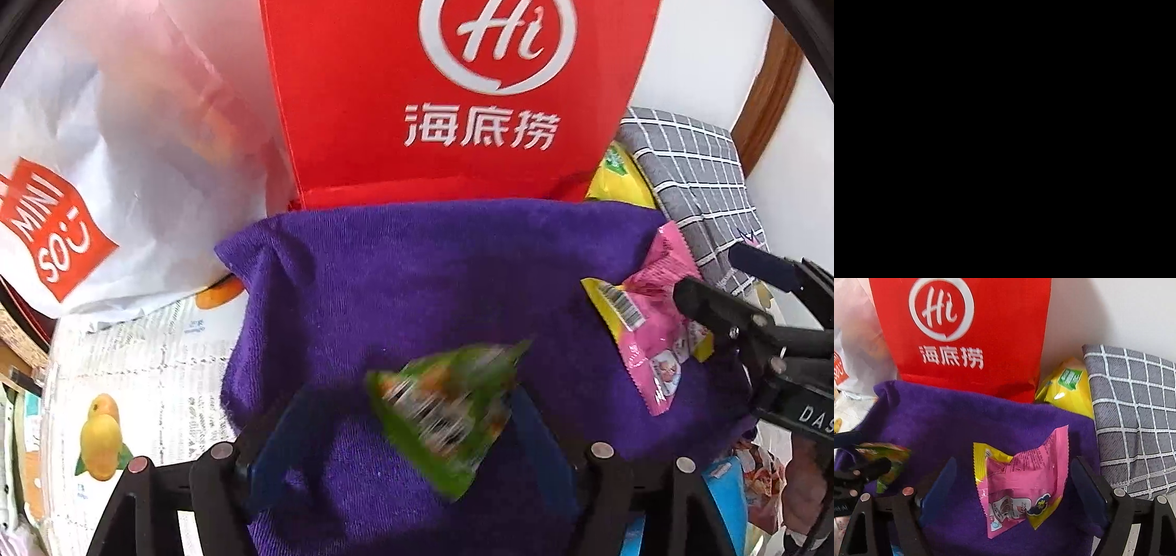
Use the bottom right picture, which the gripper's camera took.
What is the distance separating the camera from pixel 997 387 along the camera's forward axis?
8.29 inches

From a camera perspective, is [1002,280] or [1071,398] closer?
[1002,280]

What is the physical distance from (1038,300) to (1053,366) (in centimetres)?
18.0

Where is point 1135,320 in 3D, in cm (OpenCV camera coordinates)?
(21.6, -16.0, 17.7)

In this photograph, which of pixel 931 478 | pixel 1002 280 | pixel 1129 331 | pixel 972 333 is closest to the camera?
pixel 931 478

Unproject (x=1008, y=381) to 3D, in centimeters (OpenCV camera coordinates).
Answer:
(0.4, -4.3, 20.1)

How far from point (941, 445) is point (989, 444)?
0.210 ft

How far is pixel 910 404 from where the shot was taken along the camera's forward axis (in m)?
0.241

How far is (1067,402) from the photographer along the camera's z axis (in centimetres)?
20.9

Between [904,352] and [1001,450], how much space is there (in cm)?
19.3

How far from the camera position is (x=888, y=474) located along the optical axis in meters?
0.146

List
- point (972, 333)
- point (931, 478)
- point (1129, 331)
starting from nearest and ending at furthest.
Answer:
point (931, 478), point (972, 333), point (1129, 331)

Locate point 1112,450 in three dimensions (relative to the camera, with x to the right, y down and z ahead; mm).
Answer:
(123, 39, 159)

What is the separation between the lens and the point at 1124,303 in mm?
164

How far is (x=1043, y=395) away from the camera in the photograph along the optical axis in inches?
8.89

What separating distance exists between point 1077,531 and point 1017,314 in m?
0.227

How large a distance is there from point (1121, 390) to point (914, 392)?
31.3 centimetres

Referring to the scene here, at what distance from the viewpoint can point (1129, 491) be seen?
137 mm

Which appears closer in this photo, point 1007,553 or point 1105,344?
point 1007,553

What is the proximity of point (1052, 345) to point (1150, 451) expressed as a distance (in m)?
0.230

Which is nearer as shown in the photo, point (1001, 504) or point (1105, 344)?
point (1001, 504)

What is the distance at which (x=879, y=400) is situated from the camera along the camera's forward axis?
21.8 cm

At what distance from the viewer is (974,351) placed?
17.4 centimetres
